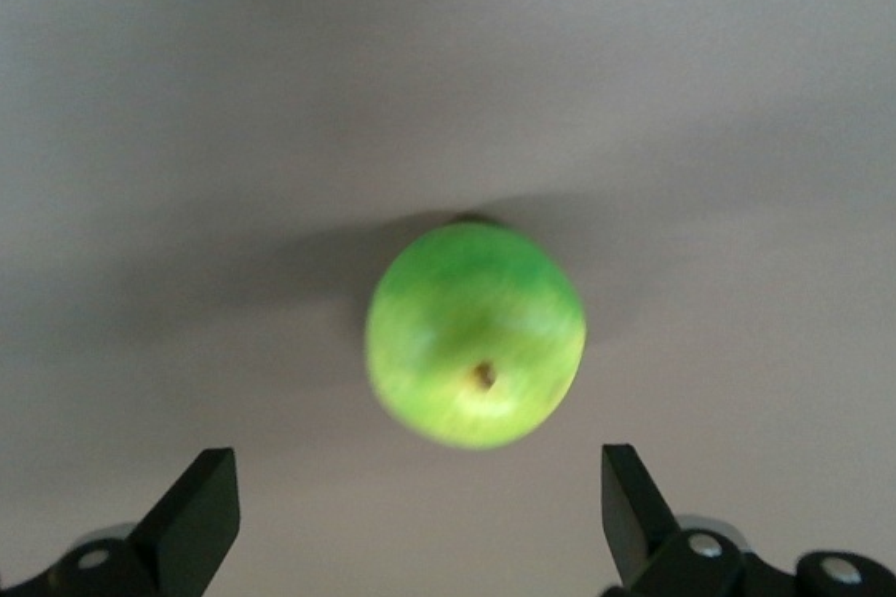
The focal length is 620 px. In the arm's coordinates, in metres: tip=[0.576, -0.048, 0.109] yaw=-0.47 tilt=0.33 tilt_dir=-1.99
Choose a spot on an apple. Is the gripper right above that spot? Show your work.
Apple: pixel (478, 332)
Spot straight below the gripper: (424, 342)
Offset right in the picture ≈ 0.018 m
Offset up in the picture ≈ 0.002 m
Picture right, in the arm's axes = (cos(yaw), sin(yaw)) = (cos(-0.47), sin(-0.47)) = (0.892, -0.453)
Picture up, in the arm's axes = (-sin(yaw), cos(yaw)) = (0.453, 0.892)
Move = offset right * picture right + offset up * picture up = 0.018 * (0.892, -0.453) + 0.002 * (0.453, 0.892) = (0.017, -0.006) m
Goal = tip + move = (0.576, -0.048) + (0.017, -0.006) = (0.593, -0.054) m
Distance to move = sqrt(0.017^2 + (-0.006)^2) = 0.018 m
Lined up (within 0.02 m)? 0.018 < 0.02, so yes
